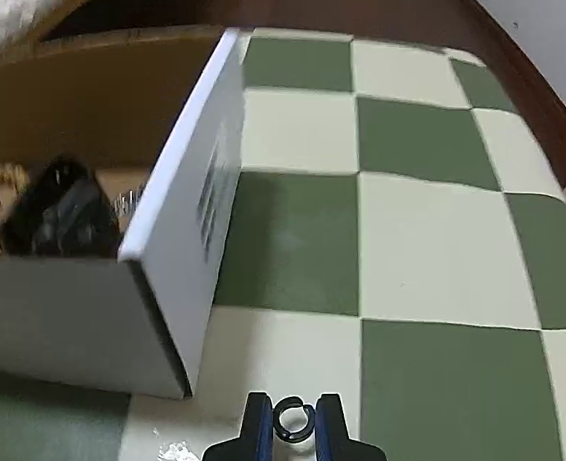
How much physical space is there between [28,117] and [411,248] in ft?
0.63

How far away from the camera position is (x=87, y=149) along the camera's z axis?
20.9cm

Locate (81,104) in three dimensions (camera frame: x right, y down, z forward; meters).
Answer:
(-0.094, -0.061, 0.190)

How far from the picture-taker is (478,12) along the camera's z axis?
1641mm

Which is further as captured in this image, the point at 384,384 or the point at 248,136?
the point at 248,136

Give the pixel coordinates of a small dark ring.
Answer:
(294, 419)

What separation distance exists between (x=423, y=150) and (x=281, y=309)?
0.12 meters

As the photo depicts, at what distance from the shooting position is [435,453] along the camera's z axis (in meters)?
0.12

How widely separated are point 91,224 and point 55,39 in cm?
172.5

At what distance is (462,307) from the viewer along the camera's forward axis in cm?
16.2

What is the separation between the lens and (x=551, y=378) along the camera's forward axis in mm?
140

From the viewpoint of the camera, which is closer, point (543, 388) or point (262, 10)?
point (543, 388)

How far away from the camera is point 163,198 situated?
0.10 metres

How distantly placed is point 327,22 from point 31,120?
1533 mm

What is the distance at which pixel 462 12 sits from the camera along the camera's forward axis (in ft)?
5.75

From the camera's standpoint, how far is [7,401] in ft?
0.44

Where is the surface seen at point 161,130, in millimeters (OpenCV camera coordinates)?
(-56, -47, 200)

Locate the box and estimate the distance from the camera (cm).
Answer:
(179, 205), 11.0 cm

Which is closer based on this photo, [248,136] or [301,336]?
[301,336]
